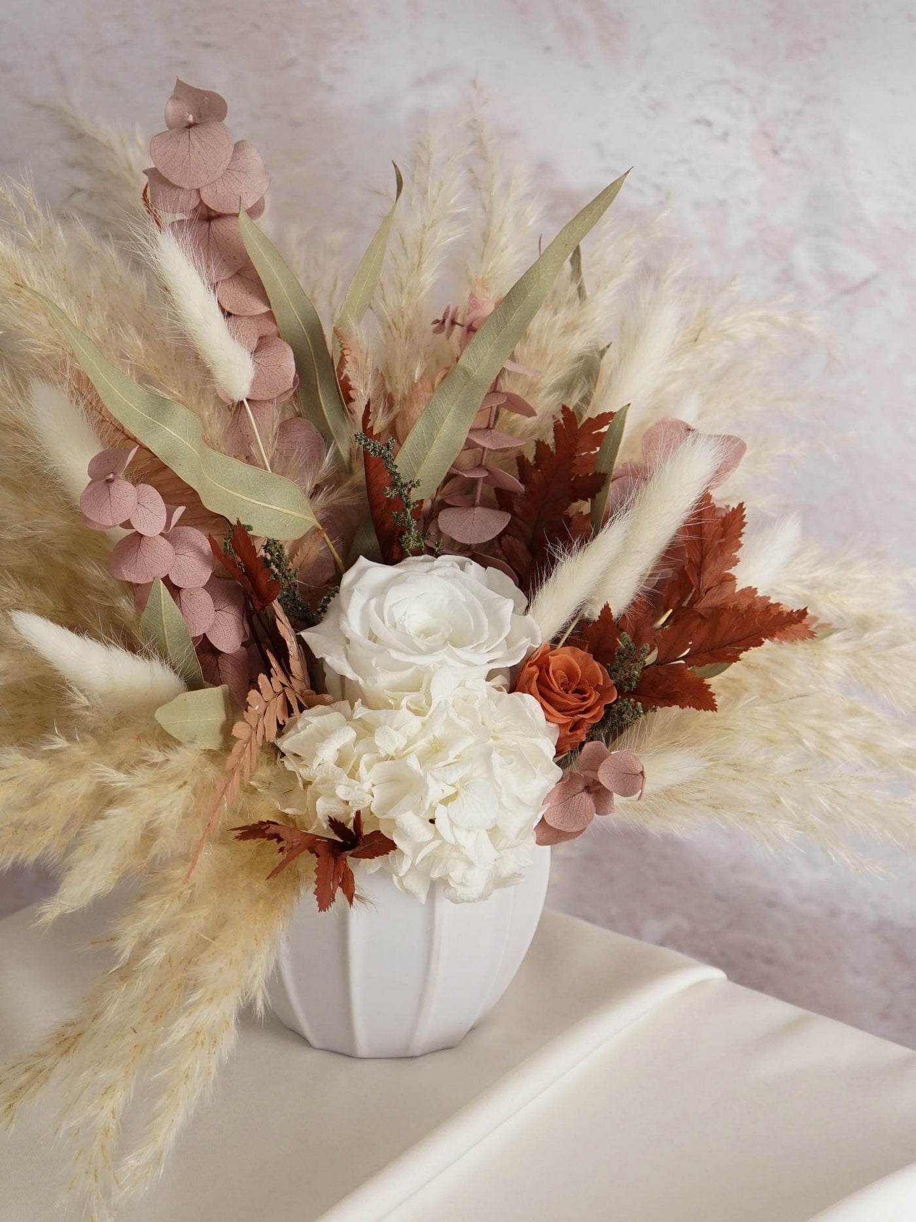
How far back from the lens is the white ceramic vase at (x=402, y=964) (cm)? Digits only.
49.2
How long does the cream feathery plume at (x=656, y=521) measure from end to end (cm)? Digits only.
6.8
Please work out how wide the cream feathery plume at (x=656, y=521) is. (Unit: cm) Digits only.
1.7
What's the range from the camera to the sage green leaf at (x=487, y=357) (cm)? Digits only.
49.3
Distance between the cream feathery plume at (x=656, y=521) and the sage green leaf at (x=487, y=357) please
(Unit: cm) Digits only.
7.7
